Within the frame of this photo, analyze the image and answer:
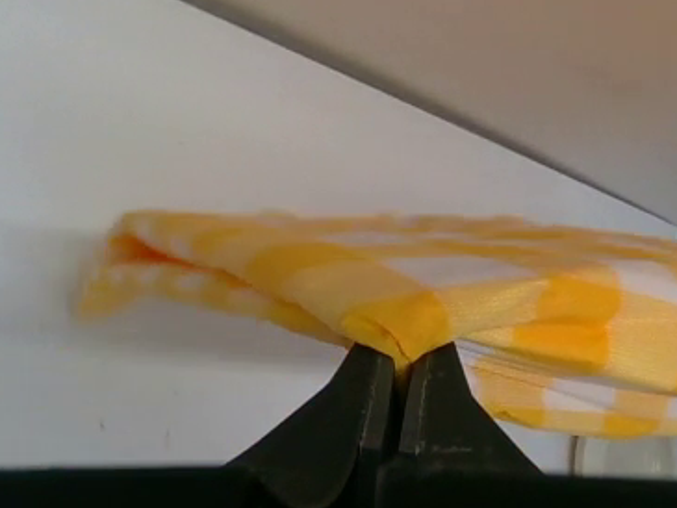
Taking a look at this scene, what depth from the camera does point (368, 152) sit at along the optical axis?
64.8cm

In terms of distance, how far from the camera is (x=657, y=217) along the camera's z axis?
95.8 cm

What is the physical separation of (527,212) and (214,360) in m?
0.401

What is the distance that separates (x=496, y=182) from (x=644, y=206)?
0.938 feet

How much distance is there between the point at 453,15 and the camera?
0.529 metres

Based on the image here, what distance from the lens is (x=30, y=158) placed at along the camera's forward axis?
47.9 cm

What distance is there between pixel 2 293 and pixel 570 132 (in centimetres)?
51.9

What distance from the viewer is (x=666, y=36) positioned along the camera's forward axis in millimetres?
504

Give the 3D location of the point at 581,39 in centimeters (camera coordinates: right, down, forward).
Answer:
(18.2, -16.1, 53.1)

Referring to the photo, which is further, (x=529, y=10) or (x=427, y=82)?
(x=427, y=82)

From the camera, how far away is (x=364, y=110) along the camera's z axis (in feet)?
2.136

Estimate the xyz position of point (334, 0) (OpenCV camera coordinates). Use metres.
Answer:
(-0.002, -0.184, 0.537)

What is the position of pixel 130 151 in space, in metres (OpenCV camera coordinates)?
(-0.139, -0.070, 0.517)

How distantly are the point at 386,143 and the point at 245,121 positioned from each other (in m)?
0.143

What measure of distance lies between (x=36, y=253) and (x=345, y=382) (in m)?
0.407

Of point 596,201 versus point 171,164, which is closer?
point 171,164

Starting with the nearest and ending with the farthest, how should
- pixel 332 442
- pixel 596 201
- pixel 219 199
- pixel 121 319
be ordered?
pixel 332 442 → pixel 121 319 → pixel 219 199 → pixel 596 201

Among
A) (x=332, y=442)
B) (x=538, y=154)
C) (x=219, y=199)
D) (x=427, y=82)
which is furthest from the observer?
(x=538, y=154)

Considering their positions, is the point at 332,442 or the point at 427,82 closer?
the point at 332,442

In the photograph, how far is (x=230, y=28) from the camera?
577 mm

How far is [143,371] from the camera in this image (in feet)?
1.648

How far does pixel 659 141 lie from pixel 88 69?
52.2 centimetres

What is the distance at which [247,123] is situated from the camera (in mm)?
576
